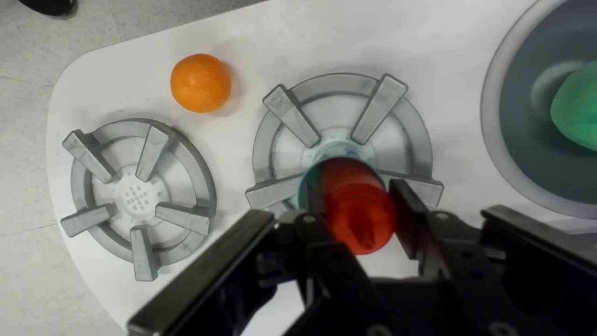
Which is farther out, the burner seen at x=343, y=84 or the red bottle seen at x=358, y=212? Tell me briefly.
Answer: The burner.
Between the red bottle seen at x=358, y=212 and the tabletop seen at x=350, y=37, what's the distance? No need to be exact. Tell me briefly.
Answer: They're about 6 in apart.
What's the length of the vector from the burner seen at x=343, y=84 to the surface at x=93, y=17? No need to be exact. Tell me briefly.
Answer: Best guess: 29 in.
